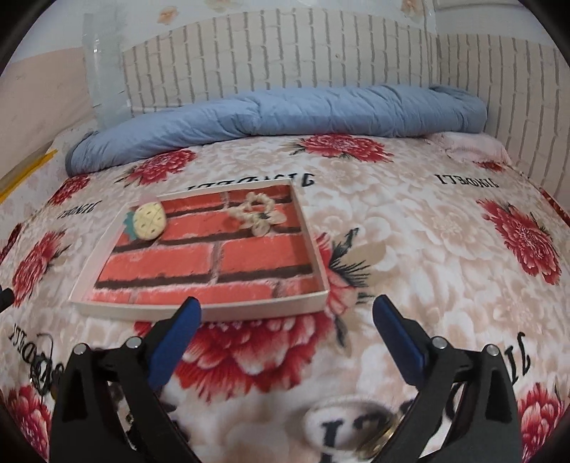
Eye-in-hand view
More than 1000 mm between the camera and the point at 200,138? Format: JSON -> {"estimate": false}
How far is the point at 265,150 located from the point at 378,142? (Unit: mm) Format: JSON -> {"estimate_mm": 374}
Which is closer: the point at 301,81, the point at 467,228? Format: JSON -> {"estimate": "point at 467,228"}
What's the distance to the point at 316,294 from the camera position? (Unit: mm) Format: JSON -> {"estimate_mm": 194}
